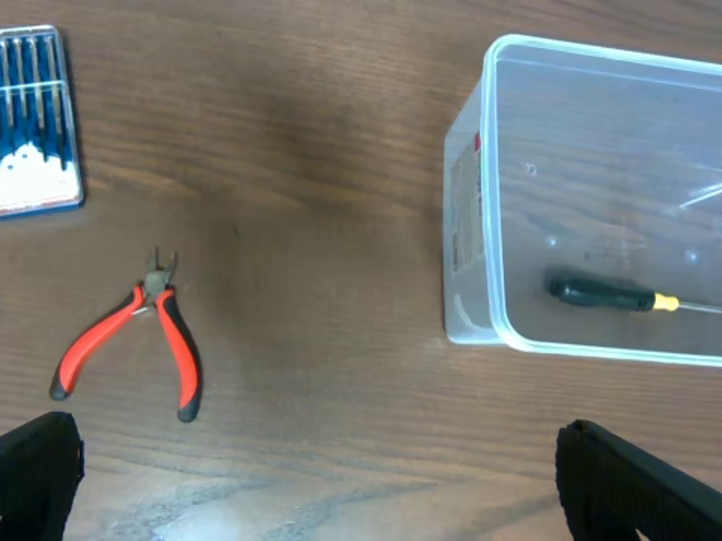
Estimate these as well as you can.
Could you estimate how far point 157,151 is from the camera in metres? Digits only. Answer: 0.329
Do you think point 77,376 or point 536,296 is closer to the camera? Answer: point 77,376
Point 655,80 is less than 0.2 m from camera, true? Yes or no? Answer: no
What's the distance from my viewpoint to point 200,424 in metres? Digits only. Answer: 0.295
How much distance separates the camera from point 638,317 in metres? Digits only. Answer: 0.377
